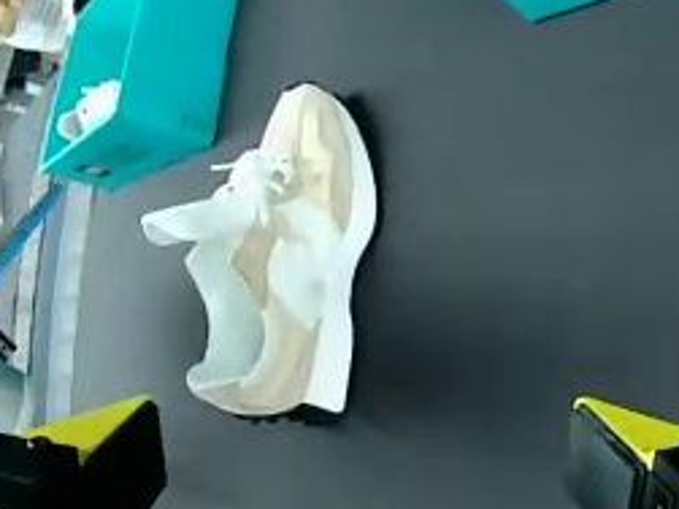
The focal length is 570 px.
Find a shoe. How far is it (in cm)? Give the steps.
Pixel: (279, 236)
Opposite edges: (258, 147), (258, 415)
Apparent size = 415 − 147 = 268 px
Actual size ≈ 21.1 cm
Distance from the camera = focal length × actual size / apparent size = 570 × 21.1 / 268 = 44.9 cm
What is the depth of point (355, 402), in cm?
44.3
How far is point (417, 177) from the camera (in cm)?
44.8
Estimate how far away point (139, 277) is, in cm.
77.8
